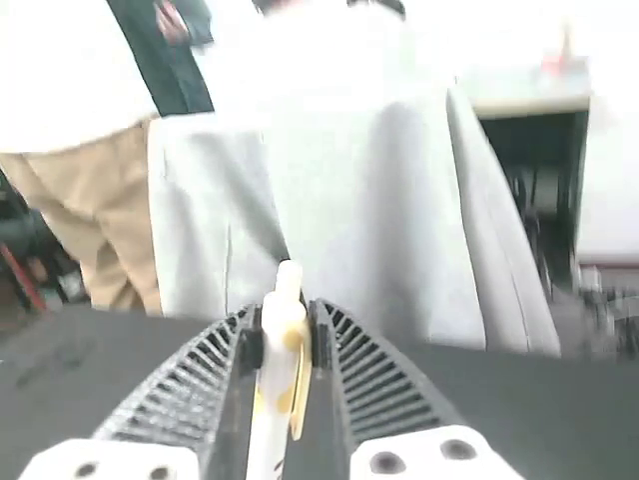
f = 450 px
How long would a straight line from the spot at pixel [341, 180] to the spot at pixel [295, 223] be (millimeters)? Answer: 83 millimetres
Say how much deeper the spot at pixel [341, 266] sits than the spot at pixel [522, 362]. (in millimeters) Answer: 150 millimetres
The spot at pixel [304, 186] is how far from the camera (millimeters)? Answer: 557 millimetres
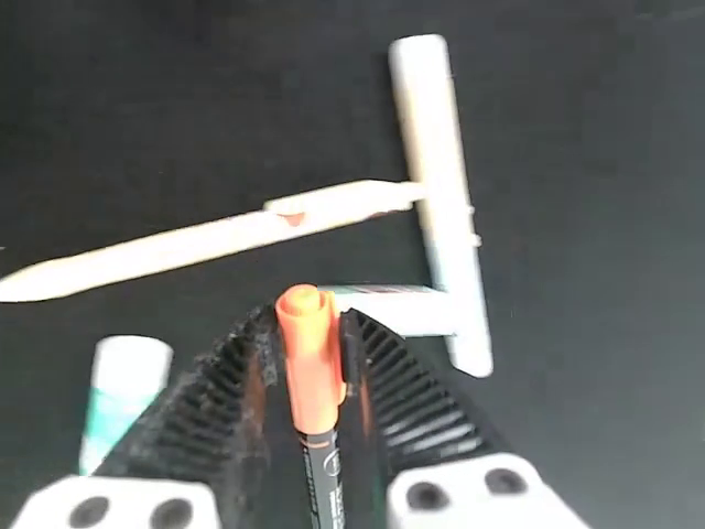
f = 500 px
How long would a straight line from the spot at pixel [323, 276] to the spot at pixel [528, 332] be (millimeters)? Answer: 109 millimetres
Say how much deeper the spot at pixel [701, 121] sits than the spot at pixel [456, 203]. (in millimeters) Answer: 48 millimetres
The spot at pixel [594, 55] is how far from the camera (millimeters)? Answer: 211 millimetres
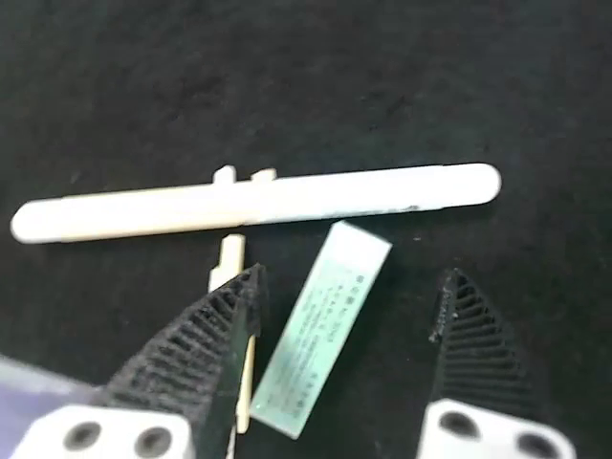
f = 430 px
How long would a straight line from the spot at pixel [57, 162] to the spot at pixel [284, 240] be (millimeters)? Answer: 83 millimetres
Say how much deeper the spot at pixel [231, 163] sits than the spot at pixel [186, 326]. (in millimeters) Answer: 42 millimetres
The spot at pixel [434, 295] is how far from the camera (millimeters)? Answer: 136 millimetres
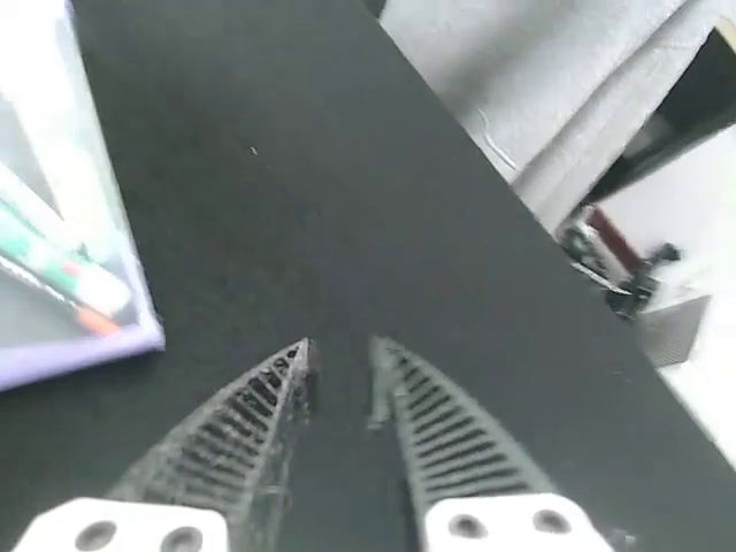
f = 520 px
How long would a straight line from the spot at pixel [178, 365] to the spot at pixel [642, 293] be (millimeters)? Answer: 1374 millimetres
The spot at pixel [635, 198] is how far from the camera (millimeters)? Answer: 1619 millimetres
